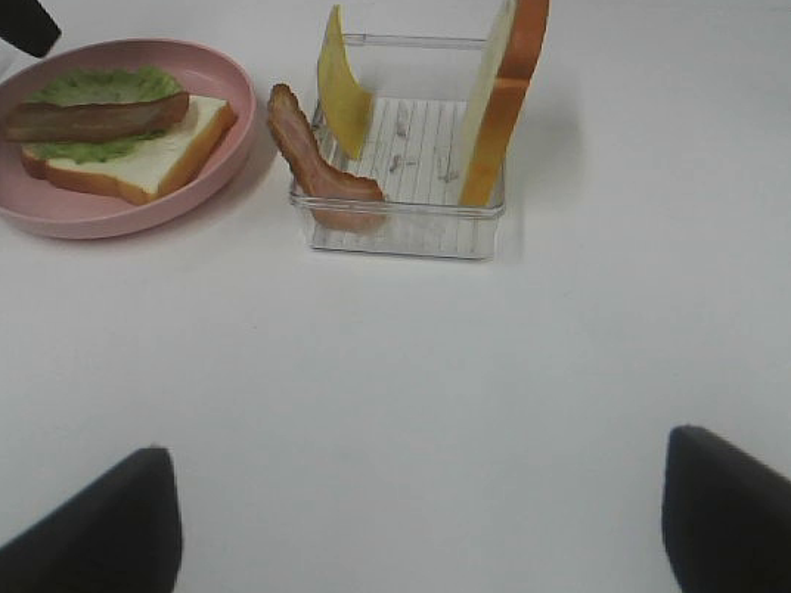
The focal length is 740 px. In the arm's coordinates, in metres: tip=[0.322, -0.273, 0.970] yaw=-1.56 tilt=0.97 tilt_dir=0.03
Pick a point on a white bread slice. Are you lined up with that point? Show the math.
White bread slice: at (163, 164)
Where the gripper would land, going straight down: below the image
Error right in the image ≈ -0.166 m
Error up in the image ≈ 0.320 m
Image right, in the arm's axes = (cos(yaw), sin(yaw)) = (cos(-1.56), sin(-1.56)) = (0.011, -1.000)
Image up, in the arm's axes = (-sin(yaw), cos(yaw)) = (1.000, 0.011)
Move = error right × image right + error up × image up = -0.166 × (0.011, -1.000) + 0.320 × (1.000, 0.011) = (0.318, 0.170) m
New position = tip + move = (0.322, -0.273) + (0.318, 0.170) = (0.640, -0.103) m
Distance to move = √(0.318² + 0.170²) = 0.361 m
Lined up (within 0.02 m)? 0.361 ≥ 0.02, so no
